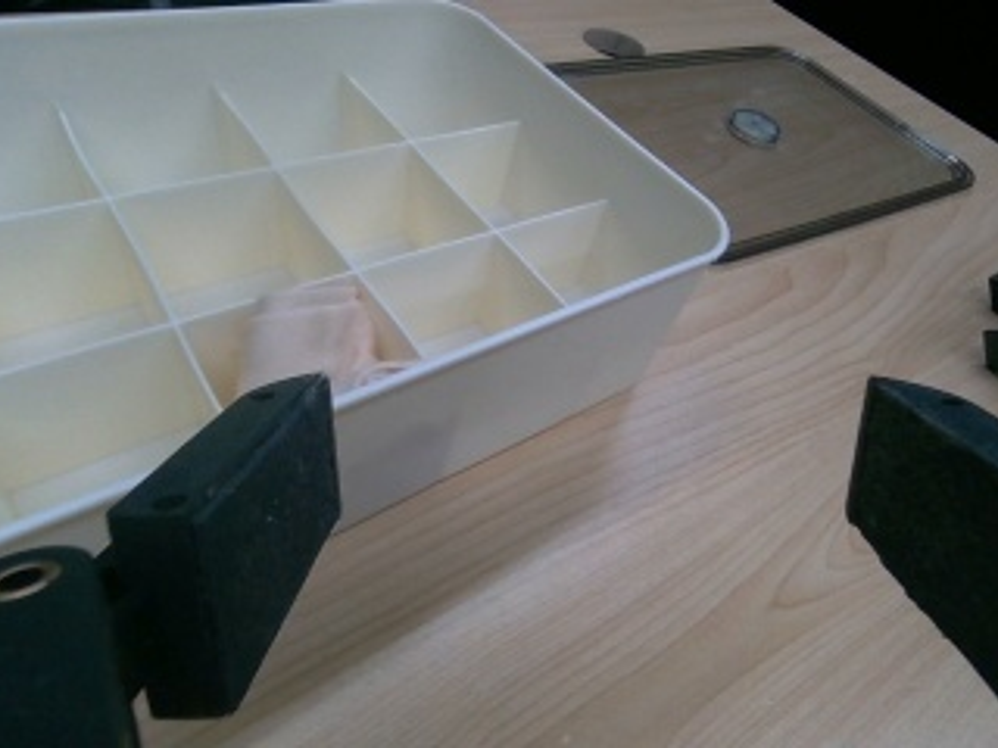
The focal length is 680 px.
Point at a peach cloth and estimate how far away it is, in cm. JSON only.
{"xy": [307, 328], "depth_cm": 19.9}
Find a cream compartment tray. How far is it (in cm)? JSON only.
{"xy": [141, 166], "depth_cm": 29.1}
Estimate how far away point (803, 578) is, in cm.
24.3
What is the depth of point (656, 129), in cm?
43.8
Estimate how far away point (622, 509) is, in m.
0.246
